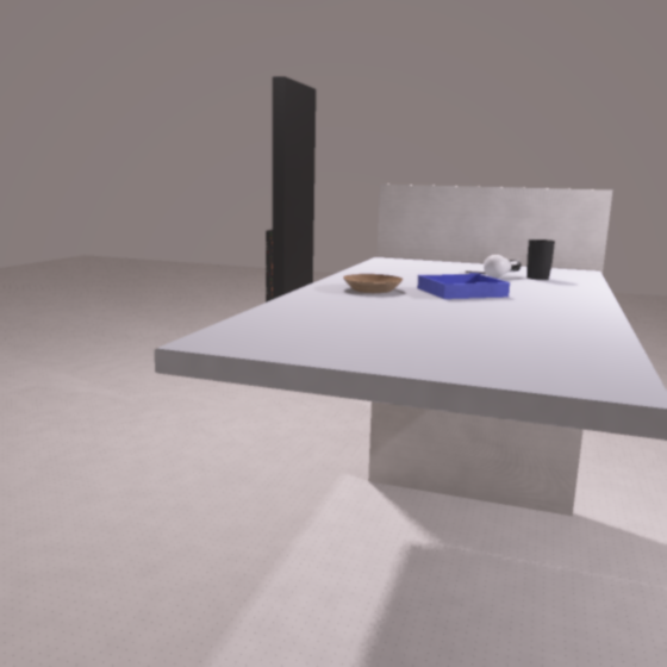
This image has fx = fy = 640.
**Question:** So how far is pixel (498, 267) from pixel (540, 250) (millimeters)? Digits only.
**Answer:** 89

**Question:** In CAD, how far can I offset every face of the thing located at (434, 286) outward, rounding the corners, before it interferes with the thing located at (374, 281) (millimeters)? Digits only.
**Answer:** 33

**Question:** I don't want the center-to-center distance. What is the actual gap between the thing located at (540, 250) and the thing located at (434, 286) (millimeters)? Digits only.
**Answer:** 173

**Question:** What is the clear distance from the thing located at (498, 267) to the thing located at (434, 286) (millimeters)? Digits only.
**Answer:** 114

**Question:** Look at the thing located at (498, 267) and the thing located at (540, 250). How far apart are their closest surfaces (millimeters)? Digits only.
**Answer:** 11

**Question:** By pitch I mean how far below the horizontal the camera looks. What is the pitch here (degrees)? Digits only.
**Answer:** 14

